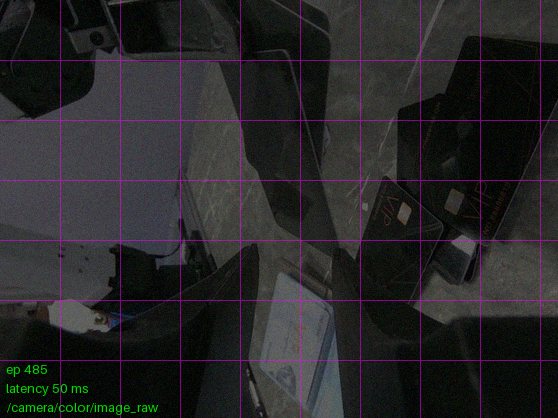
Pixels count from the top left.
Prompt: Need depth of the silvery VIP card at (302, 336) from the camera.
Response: 288 millimeters.

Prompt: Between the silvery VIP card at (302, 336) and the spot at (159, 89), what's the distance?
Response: 561 millimeters.

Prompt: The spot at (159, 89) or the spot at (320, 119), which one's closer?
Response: The spot at (320, 119).

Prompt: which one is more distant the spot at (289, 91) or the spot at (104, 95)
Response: The spot at (104, 95).

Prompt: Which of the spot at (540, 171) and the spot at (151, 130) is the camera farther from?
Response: The spot at (151, 130).

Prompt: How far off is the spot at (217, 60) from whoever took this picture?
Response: 142 millimeters.

